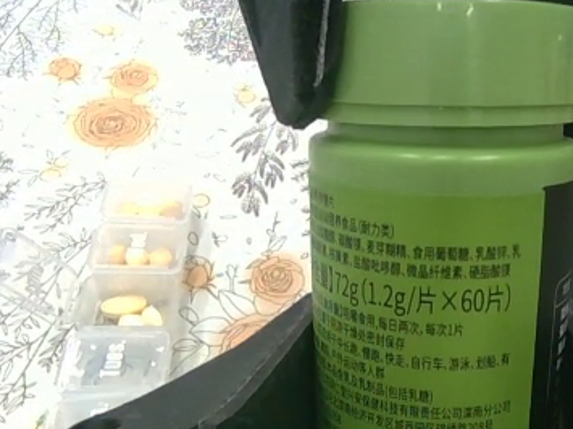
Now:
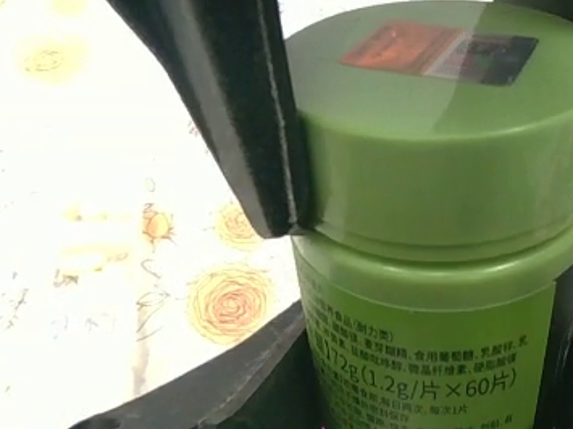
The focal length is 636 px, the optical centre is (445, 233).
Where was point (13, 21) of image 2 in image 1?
[84, 91]
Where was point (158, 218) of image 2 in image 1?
[199, 269]
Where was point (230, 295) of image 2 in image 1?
hidden
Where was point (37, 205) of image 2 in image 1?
[87, 252]
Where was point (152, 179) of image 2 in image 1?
[196, 234]
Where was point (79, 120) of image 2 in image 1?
[134, 178]
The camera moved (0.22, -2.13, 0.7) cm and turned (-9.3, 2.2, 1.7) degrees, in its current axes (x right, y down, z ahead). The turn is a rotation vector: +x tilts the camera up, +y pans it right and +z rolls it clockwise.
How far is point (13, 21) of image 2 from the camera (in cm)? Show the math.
Same point in image 1: (84, 91)
Lens distortion: too large to triangulate
Estimated depth ≈ 33.5 cm
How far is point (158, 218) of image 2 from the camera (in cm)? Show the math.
Same point in image 1: (199, 269)
Lens distortion: small
Without the rotation = (199, 269) rotated by (9.3, -2.2, -1.7) degrees = (169, 173)
Disparity in y = 173 - 218 = -45 px
Pixels from centre = 173 - 233 = -60 px
Depth = (focal length × move down - pixels from centre × move ahead) / disparity = (636 × (-2.13) - (-60) × 0.7) / (-45) = (-1354.68 - (-42)) / (-45) = -1312.68 / (-45) = 29.2 cm
